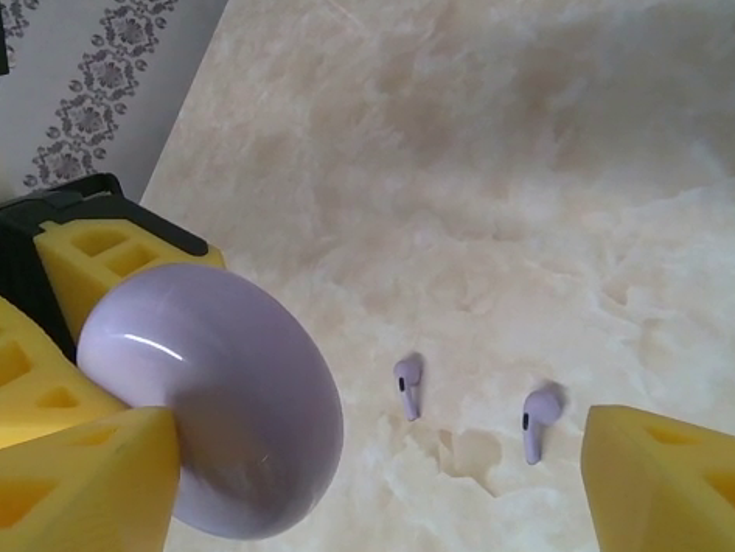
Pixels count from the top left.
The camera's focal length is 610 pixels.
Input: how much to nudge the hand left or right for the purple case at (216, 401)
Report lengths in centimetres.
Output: left by 2.4 centimetres
